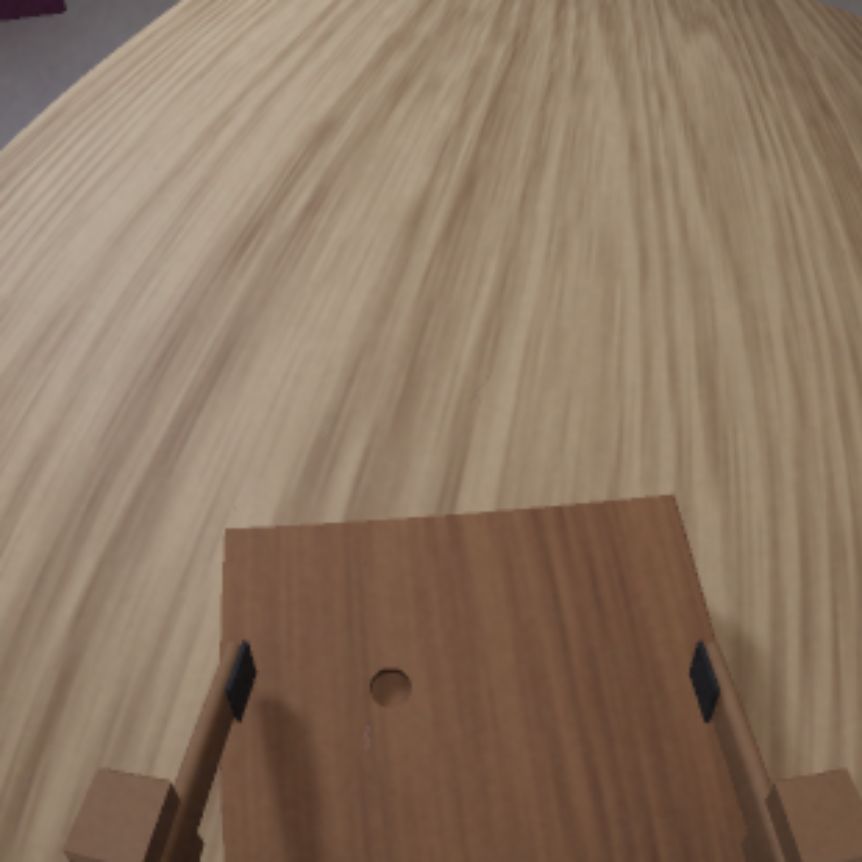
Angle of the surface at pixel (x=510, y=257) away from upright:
90°
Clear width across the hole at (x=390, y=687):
9 mm
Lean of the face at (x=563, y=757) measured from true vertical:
90°
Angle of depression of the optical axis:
55°
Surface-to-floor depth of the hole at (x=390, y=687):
4 mm
